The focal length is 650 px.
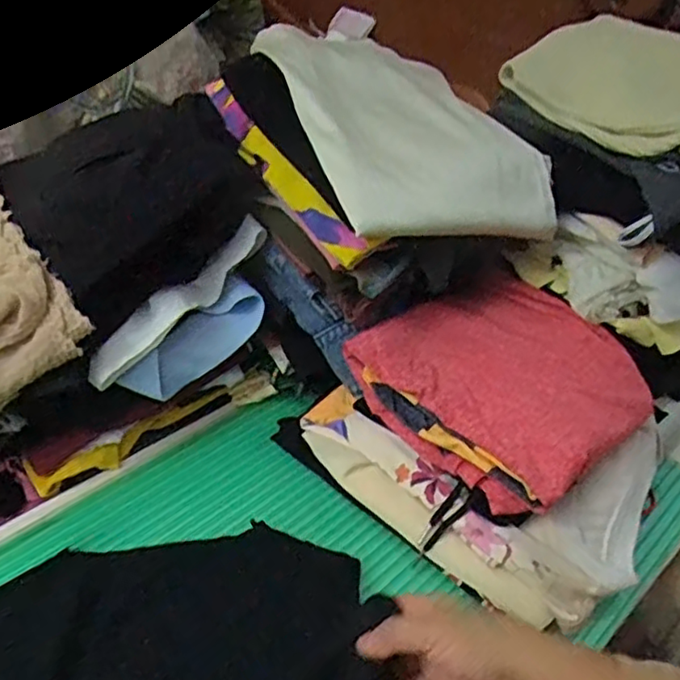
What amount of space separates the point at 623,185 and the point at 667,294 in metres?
0.115

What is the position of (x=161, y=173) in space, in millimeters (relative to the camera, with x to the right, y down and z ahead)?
(-171, -160, 622)

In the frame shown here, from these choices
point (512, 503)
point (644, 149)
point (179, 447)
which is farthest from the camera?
point (179, 447)

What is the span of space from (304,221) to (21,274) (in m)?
0.242

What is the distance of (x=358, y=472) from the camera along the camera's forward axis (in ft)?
2.028

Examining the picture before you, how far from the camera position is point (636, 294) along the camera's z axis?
646mm

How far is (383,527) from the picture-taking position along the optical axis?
1.983 feet

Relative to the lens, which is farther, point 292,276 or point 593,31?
point 593,31

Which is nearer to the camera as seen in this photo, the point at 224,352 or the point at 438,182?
the point at 438,182

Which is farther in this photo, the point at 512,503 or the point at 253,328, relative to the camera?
the point at 253,328

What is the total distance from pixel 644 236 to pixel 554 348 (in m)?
0.138

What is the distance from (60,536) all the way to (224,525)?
149mm

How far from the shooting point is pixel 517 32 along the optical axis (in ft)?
2.682

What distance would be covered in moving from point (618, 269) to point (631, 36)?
0.804 feet

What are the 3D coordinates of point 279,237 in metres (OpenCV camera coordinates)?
(-0.059, -0.101, 0.637)

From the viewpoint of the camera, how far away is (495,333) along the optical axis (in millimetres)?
662

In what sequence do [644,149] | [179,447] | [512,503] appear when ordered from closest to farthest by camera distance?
[512,503] → [644,149] → [179,447]

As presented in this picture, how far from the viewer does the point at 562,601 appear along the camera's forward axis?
0.533 m

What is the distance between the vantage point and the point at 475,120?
0.637 metres

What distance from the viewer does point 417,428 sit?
59.5cm

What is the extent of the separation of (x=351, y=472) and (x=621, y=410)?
260mm

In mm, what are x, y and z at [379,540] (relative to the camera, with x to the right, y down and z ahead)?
(36, 186, 600)

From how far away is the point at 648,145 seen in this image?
23.55 inches
